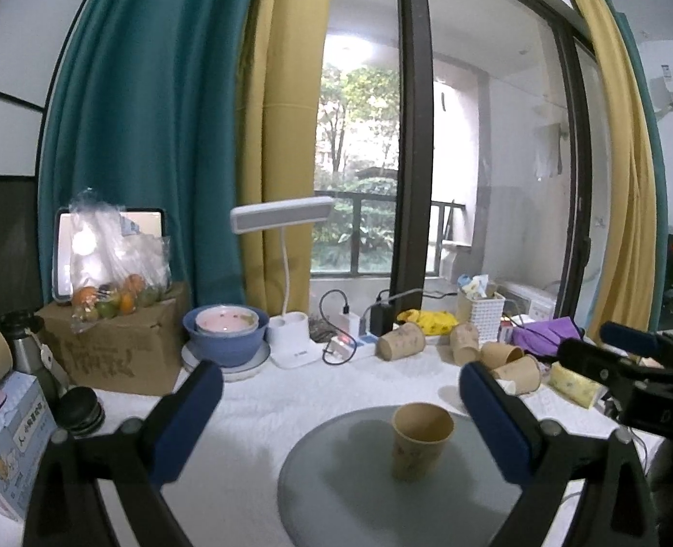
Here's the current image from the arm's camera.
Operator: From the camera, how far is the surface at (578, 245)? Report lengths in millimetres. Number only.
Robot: 916
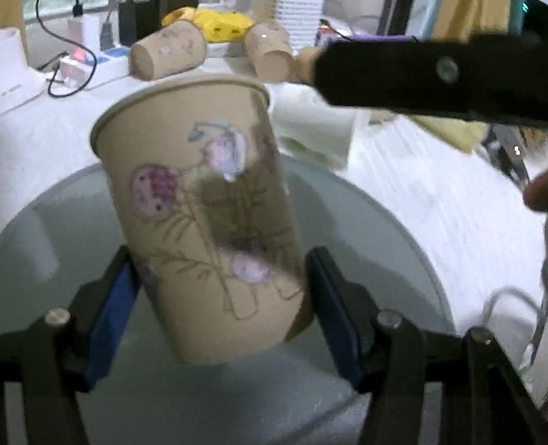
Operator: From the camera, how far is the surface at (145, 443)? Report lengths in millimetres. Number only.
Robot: 123
